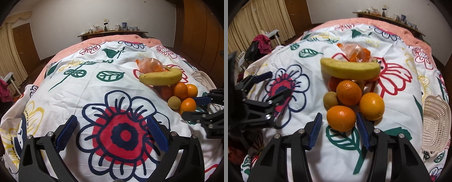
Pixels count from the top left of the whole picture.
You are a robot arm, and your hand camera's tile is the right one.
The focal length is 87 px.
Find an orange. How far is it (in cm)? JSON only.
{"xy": [341, 118], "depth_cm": 10.9}
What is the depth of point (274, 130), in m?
0.112
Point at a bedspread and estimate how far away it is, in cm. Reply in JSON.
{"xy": [403, 112], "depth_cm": 10.8}
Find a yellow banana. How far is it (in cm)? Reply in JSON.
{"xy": [349, 70], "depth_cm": 12.2}
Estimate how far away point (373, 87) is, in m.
0.163
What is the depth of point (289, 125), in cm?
11.7
